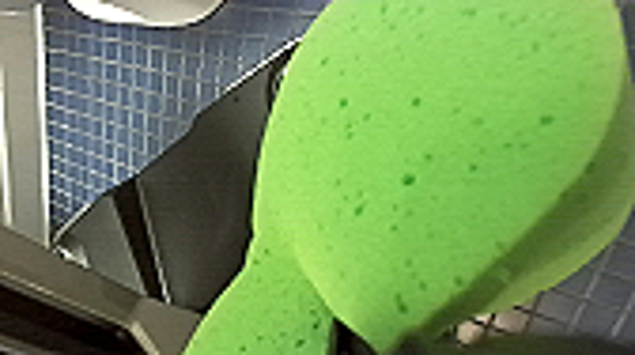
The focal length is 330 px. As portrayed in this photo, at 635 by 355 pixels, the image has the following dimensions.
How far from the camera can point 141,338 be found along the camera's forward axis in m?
0.306

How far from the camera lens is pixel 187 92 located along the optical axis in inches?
28.84

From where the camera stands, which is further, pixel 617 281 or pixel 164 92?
pixel 164 92

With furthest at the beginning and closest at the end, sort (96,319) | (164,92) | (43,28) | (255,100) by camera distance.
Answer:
(43,28) > (164,92) > (255,100) > (96,319)

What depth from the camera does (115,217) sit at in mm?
507

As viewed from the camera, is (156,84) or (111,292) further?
(156,84)

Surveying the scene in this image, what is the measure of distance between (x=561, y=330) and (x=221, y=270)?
1.798 ft

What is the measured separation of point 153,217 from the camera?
516mm

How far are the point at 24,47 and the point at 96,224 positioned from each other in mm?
731

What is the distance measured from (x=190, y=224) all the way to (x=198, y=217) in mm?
21

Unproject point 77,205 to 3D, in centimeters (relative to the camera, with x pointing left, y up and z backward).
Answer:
(70.4, -7.8, -100.1)

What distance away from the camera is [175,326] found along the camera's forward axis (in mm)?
327

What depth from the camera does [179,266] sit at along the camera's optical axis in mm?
482

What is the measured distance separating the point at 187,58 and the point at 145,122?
20.7 cm

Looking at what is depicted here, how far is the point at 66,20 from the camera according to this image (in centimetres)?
86.5

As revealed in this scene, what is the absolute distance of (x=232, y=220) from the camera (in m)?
0.411

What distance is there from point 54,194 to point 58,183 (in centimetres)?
5.2

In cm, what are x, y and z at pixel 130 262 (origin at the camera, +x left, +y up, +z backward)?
(26.8, -12.4, -49.6)

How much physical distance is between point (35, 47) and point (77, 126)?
25.3 centimetres

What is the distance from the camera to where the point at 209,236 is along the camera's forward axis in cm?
44.1

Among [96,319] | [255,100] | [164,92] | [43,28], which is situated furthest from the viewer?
[43,28]

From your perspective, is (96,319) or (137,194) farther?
(137,194)

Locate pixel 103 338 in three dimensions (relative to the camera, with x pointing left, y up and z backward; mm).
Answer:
(186, -144, -298)
